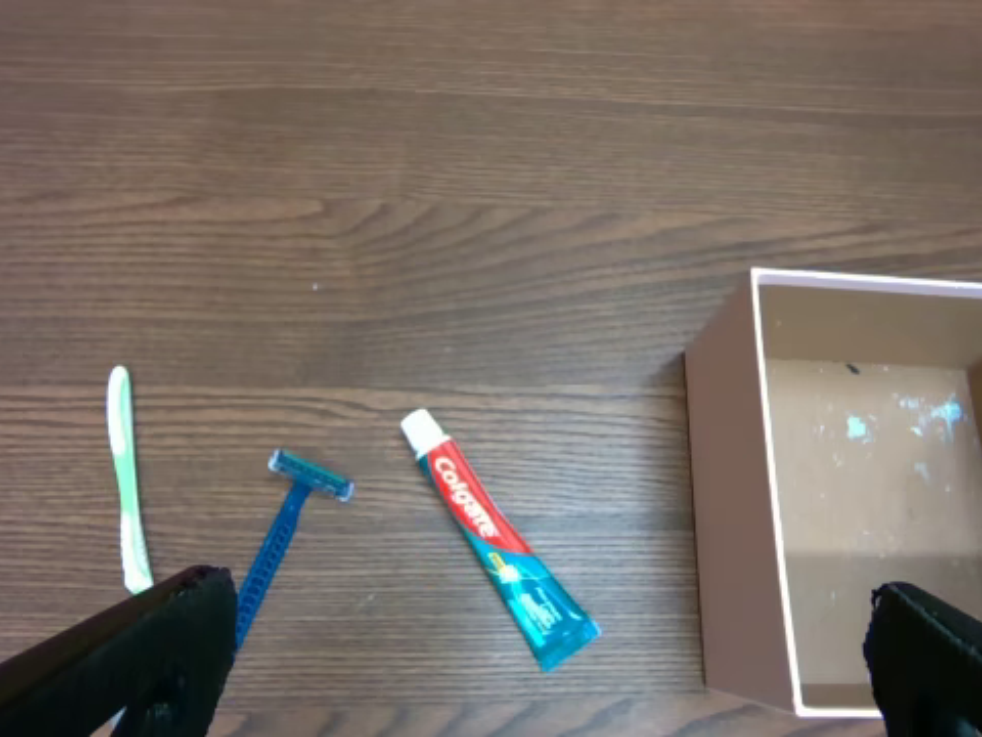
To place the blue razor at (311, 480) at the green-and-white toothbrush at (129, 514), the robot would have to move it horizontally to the left in the image.
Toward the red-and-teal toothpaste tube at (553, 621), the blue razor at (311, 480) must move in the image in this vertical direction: down.
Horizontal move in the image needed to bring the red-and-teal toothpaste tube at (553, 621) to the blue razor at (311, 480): left.
